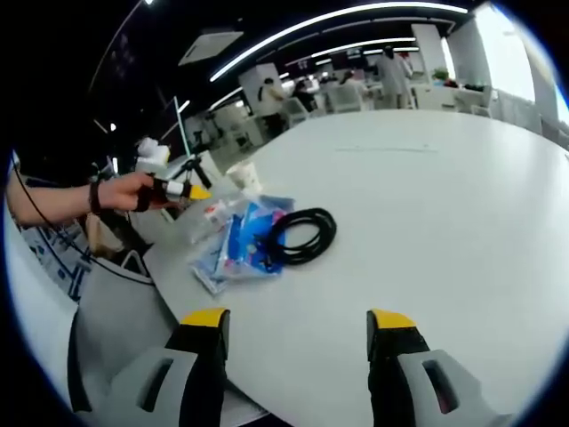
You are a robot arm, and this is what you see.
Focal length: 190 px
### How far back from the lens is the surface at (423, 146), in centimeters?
The camera is 38.3 centimeters from the surface at (423, 146).

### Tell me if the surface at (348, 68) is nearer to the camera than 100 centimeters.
Nope.

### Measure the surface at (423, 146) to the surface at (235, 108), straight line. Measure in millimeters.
My estimate is 4737 millimeters.

